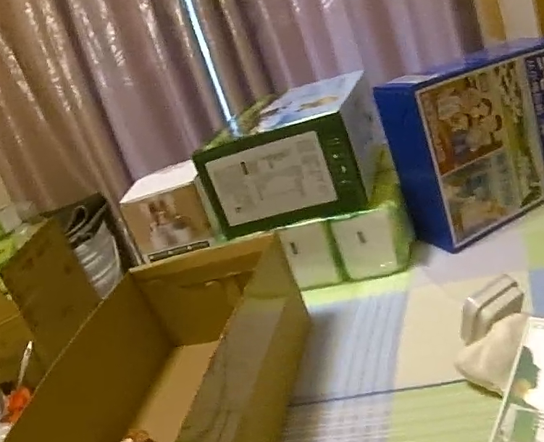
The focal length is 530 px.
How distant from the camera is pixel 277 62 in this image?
1.65 meters

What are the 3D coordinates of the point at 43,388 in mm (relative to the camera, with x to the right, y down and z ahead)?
(-236, 153, 495)

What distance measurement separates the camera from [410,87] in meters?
0.60

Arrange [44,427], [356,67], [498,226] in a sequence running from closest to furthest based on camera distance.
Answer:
[44,427] < [498,226] < [356,67]

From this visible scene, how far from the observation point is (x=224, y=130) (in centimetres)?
74.8

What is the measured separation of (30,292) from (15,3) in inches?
43.07

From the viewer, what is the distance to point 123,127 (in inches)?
72.25

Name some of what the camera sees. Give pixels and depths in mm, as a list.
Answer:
- open cardboard box [239,374]: 448 mm
- green-and-white carton [543,392]: 349 mm
- small white jar [489,301]: 466 mm
- white cloth [489,356]: 422 mm

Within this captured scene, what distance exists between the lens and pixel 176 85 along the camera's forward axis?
5.706 ft

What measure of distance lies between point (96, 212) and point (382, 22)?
3.621ft

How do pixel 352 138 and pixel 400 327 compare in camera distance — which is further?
pixel 352 138

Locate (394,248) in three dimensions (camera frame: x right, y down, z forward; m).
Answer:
(0.152, 0.033, 0.668)

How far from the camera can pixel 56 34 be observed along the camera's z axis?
1.73 m

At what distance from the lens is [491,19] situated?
1.06m

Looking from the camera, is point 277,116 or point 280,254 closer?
point 280,254

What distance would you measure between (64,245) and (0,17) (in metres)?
0.96

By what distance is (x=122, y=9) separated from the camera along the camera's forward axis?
1680 mm

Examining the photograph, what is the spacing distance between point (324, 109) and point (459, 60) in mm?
205
